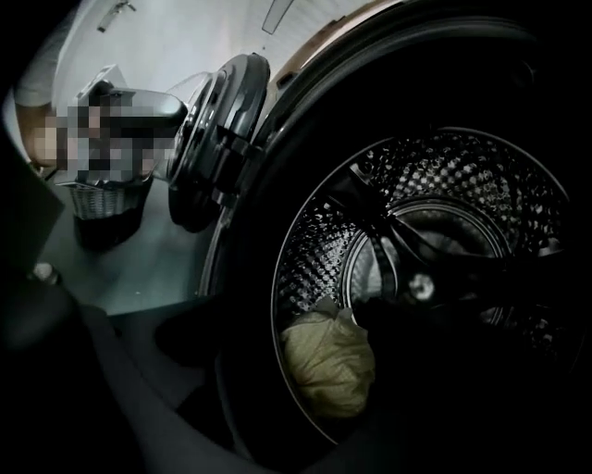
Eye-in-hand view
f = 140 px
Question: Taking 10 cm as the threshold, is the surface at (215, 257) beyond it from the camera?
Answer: Yes

